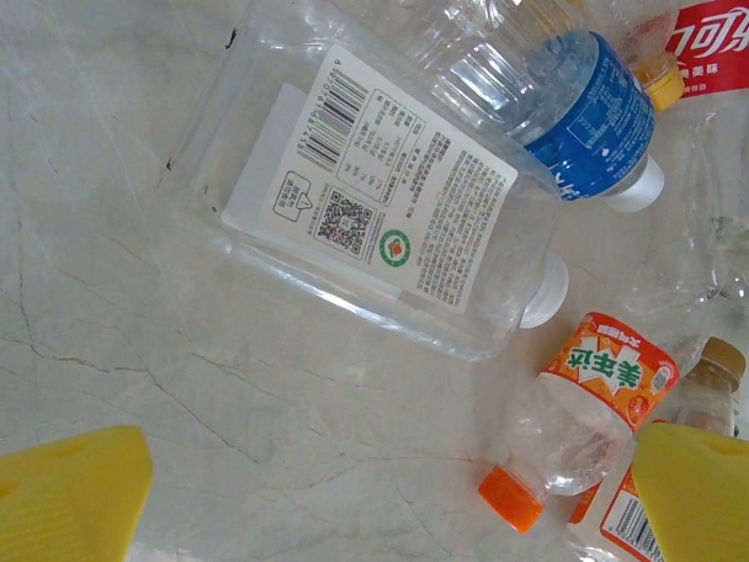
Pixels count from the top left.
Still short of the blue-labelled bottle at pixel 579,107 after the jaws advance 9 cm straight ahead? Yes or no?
Yes

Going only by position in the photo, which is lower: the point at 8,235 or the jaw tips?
The jaw tips

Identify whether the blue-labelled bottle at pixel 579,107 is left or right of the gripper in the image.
right

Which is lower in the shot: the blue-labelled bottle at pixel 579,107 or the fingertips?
The fingertips

